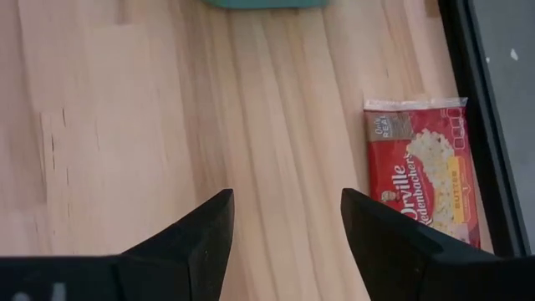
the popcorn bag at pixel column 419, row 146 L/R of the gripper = Right.
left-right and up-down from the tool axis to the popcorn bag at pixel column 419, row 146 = Right by 5.2 inches; down by 1.1 inches.
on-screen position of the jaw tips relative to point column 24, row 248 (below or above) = Above.
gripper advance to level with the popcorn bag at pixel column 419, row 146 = 5.5 inches.
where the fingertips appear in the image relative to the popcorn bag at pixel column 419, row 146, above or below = Below.
